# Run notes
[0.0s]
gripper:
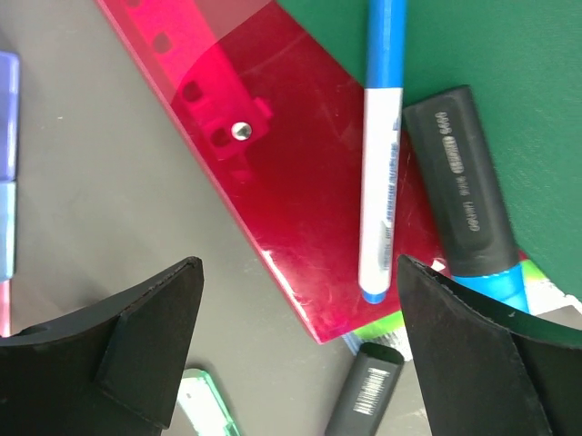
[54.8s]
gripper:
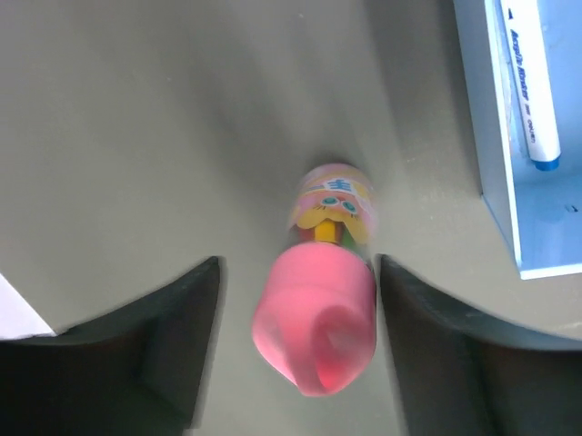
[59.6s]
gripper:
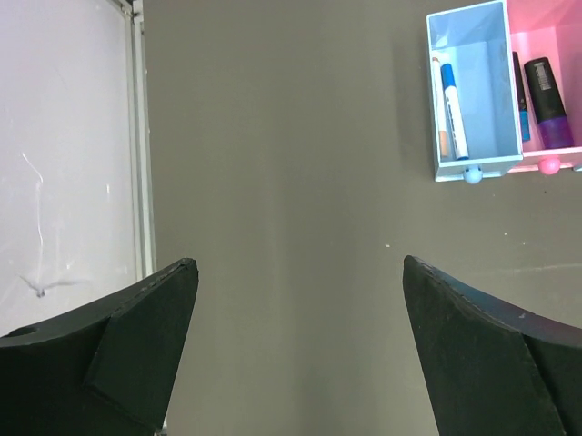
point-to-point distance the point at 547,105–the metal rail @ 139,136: 57 centimetres
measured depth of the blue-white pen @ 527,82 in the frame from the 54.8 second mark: 16 centimetres
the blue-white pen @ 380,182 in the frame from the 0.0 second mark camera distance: 14 centimetres
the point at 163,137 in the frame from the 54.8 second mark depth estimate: 22 centimetres
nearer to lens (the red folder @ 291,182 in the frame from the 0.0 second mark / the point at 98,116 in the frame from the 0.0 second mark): the red folder @ 291,182 in the frame from the 0.0 second mark
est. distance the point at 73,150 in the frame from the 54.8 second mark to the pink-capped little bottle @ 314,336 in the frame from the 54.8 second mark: 22 centimetres
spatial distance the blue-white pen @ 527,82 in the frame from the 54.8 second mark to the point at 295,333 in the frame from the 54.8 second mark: 16 centimetres
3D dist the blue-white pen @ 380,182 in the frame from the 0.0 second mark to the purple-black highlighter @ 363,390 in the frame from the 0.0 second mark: 11 centimetres
